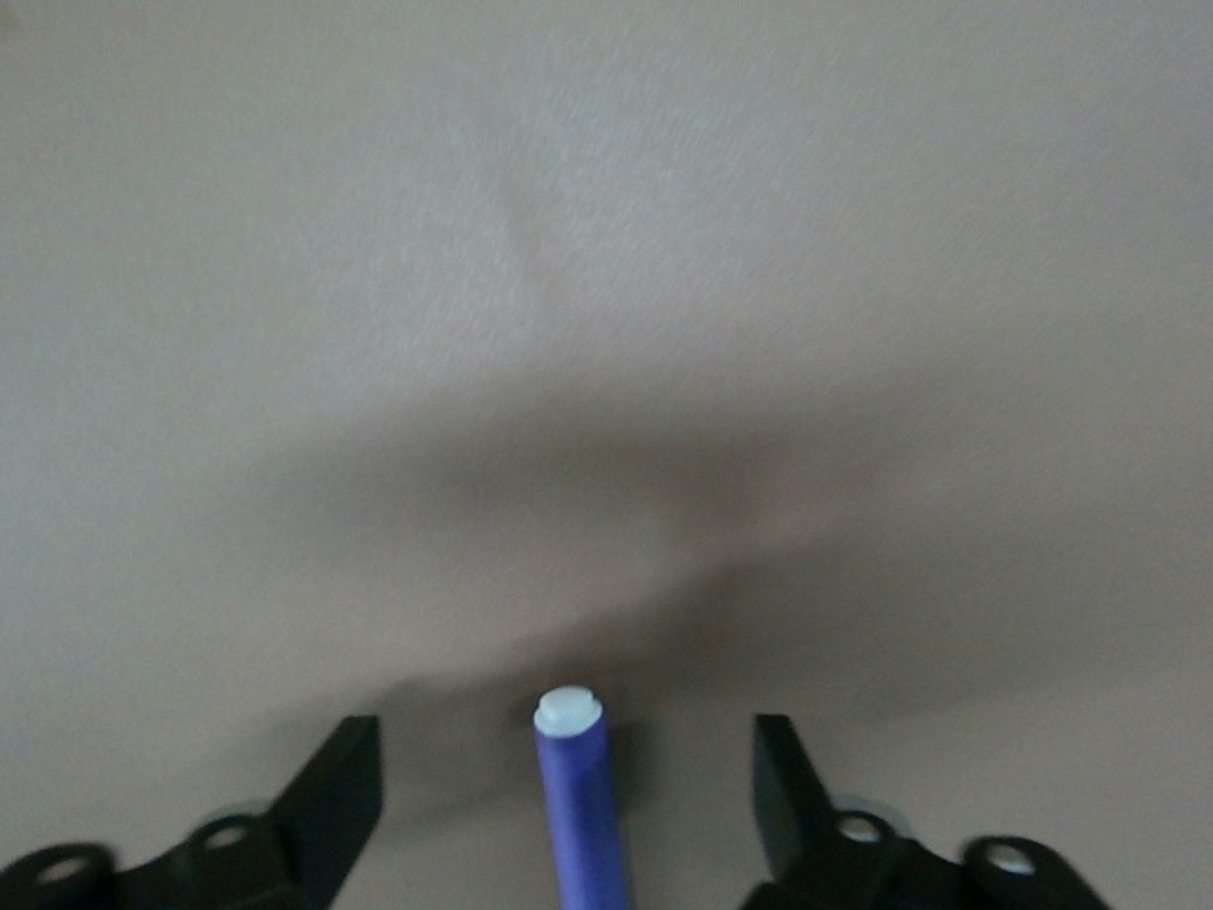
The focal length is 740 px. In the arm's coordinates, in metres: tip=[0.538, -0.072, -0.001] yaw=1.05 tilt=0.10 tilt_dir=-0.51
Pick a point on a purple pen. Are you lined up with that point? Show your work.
Purple pen: at (579, 795)
Going straight down, the gripper lands at: (566, 740)
Error right in the picture ≈ 0.004 m
Error up in the picture ≈ -0.005 m
Picture right, in the arm's axes = (cos(yaw), sin(yaw)) = (cos(1.05), sin(1.05)) = (0.498, 0.867)
Picture up, in the arm's axes = (-sin(yaw), cos(yaw)) = (-0.867, 0.498)
Move = error right × picture right + error up × picture up = 0.004 × (0.498, 0.867) + (-0.005) × (-0.867, 0.498) = (0.006, 0.001) m
New position = tip + move = (0.538, -0.072) + (0.006, 0.001) = (0.544, -0.071) m
Distance to move = √(0.006² + 0.001²) = 0.006 m
Lined up (within 0.02 m)? 0.006 < 0.02, so yes
